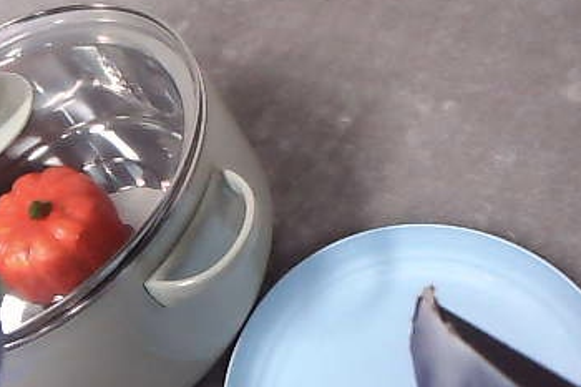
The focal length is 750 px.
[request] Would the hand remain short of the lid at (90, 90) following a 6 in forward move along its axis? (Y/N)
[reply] Y
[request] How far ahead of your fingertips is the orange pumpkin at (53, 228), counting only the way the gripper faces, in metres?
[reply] About 0.25 m
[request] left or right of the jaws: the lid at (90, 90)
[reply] Left
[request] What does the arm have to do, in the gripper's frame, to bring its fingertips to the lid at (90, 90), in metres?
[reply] Left: 0.08 m, down: 0.06 m and forward: 0.37 m
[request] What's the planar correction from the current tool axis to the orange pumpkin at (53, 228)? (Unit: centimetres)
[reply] Left: 8 cm and down: 10 cm
